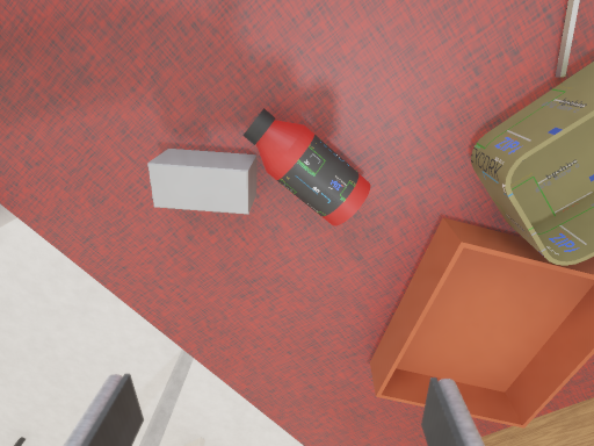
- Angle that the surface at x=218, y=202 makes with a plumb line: 90°
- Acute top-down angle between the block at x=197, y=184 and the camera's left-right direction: 3°
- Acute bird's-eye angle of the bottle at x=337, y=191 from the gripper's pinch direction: 41°
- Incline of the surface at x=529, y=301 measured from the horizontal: 0°
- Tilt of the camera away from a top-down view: 27°
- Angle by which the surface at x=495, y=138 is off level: 90°
